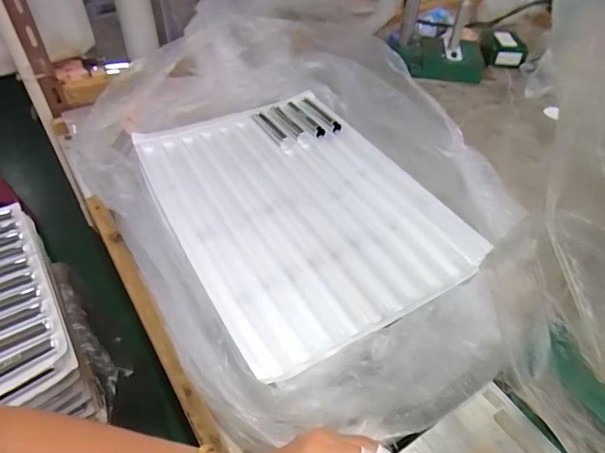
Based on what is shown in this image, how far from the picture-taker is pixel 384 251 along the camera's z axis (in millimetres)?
510

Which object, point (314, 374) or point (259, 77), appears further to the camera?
point (259, 77)

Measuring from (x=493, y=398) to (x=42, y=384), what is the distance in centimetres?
50.0

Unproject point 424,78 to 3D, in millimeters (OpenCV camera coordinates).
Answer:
(265, -322, 918)

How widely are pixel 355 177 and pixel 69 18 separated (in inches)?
21.58

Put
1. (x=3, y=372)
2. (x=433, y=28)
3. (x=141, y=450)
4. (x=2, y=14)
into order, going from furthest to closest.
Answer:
(x=433, y=28) → (x=2, y=14) → (x=3, y=372) → (x=141, y=450)

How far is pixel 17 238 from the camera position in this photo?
2.054 ft

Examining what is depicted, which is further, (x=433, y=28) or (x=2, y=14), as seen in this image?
(x=433, y=28)

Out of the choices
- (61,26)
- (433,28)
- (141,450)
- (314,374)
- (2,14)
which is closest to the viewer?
(141,450)

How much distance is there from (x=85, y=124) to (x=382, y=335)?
59.3 centimetres

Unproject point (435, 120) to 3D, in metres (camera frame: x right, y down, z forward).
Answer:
(0.182, -0.145, 0.579)

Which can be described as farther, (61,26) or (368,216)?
(61,26)

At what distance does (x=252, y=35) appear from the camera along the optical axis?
0.752 meters

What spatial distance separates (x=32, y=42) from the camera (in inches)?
25.82

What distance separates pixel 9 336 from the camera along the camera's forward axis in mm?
519

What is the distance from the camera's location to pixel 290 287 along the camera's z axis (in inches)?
18.37

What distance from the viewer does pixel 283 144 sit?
2.054 ft

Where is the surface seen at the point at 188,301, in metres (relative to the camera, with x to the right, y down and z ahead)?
(-0.125, 0.082, 0.464)

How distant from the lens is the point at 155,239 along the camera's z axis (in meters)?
0.549

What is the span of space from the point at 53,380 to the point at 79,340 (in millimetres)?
168

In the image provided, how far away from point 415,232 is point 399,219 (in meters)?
0.027

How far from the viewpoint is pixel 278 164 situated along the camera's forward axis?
605 millimetres
